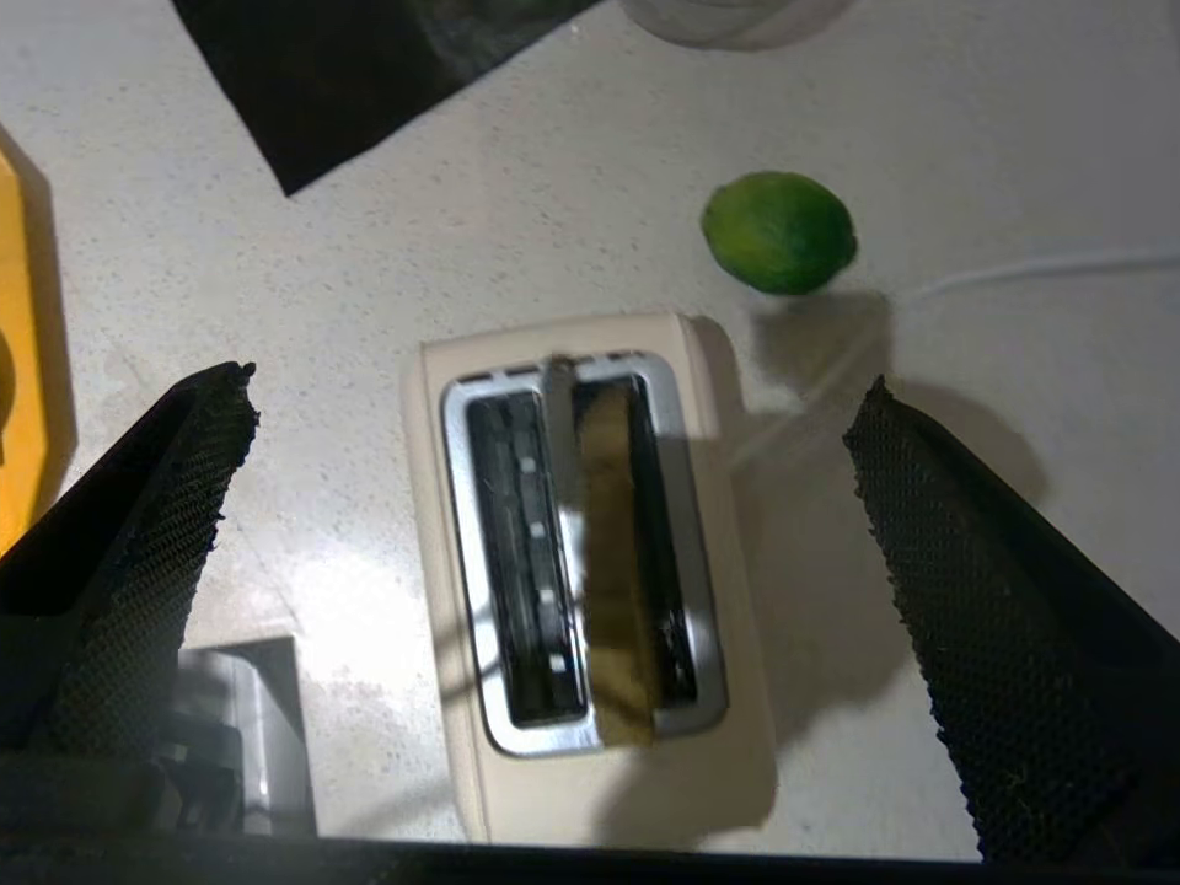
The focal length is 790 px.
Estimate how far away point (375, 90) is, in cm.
49.8
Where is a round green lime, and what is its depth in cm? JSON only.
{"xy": [778, 230], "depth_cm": 41.5}
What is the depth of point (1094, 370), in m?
0.465
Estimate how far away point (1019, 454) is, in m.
0.464
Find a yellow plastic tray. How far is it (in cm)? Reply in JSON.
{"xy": [6, 368], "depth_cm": 47.8}
